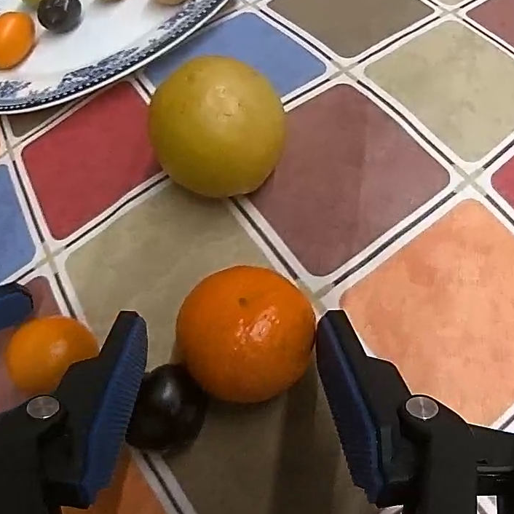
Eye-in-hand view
* **the yellow-green fruit seen at <214, 116> measured width:** 1.9 inches
* **the blue-rimmed plate/the yellow-green fruit seen at <214, 116> closer to camera:** The yellow-green fruit
